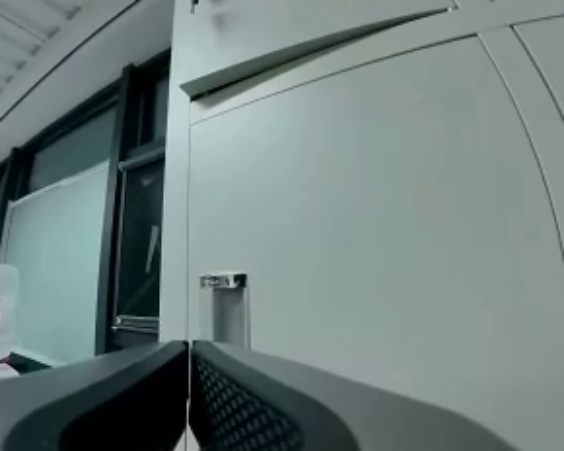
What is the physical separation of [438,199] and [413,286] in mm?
55

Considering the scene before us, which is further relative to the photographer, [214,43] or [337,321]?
[214,43]

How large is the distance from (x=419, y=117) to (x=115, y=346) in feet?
4.475

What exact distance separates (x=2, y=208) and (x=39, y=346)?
140.5cm

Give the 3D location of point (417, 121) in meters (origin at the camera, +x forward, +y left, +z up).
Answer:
(0.197, -0.095, 0.069)

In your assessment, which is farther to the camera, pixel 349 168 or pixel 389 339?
pixel 349 168

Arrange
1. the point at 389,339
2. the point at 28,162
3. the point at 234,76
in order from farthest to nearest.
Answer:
the point at 28,162
the point at 234,76
the point at 389,339

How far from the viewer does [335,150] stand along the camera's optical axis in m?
0.213

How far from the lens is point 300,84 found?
0.773 ft

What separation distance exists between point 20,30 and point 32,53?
0.227 metres

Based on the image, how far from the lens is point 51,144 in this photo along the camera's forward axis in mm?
1932

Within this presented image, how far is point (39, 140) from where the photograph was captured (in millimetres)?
1922

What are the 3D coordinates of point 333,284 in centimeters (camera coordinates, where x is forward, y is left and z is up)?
(19.4, -3.4, -3.8)

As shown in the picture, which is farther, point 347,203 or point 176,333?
point 176,333

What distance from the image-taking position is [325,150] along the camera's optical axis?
0.215 metres

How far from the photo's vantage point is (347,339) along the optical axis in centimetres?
18.4

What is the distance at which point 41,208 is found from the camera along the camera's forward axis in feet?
5.492

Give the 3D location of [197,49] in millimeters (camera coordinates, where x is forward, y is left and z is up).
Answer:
(264, 79, 182)

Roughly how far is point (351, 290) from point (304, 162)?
0.314 ft

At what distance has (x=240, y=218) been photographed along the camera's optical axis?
0.227m

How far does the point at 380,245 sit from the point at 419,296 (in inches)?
1.50

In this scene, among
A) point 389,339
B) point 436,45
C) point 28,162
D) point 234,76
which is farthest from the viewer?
point 28,162

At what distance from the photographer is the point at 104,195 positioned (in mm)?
1444
